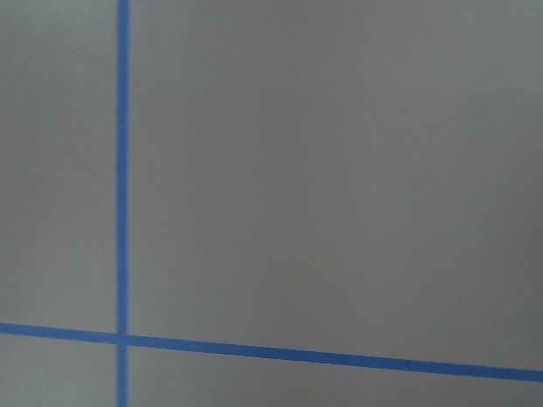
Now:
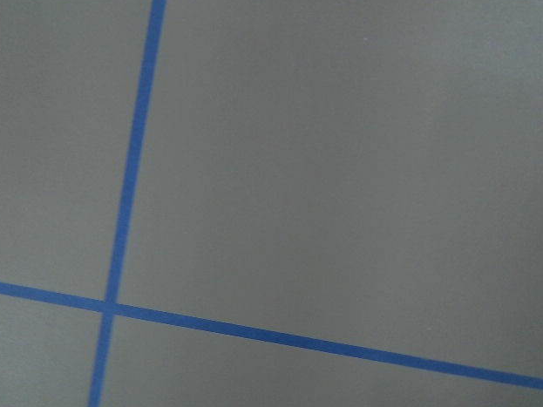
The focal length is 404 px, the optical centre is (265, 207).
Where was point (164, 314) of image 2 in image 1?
[174, 340]
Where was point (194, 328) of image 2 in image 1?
[204, 351]
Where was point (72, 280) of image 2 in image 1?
[86, 316]
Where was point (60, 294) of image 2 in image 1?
[77, 330]
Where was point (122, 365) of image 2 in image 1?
[141, 393]
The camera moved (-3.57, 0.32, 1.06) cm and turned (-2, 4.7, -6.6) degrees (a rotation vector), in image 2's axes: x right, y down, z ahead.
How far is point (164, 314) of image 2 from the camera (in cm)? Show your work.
Match in image 1: (174, 340)
Lens distortion: small
Without the rotation = (174, 340) rotated by (2, -4.7, 6.6) degrees = (125, 314)
Disparity in x = 125 - 164 = -39 px
Pixels from centre = 125 - 265 = -140 px
Depth = (focal length * move right - pixels from centre * move ahead) / disparity = (404 * (-3.57) - (-140) * 1.06) / (-39) = (-1442.28 - (-148.4)) / (-39) = -1293.88 / (-39) = 33.2 cm
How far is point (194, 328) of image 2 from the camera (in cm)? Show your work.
Match in image 1: (204, 351)
Lens distortion: small
Without the rotation = (204, 351) rotated by (2, -4.7, 6.6) degrees = (155, 328)
Disparity in x = 155 - 194 = -39 px
Pixels from centre = 155 - 265 = -110 px
Depth = (focal length * move right - pixels from centre * move ahead) / disparity = (404 * (-3.57) - (-110) * 1.06) / (-39) = (-1442.28 - (-116.6)) / (-39) = -1325.68 / (-39) = 34.0 cm
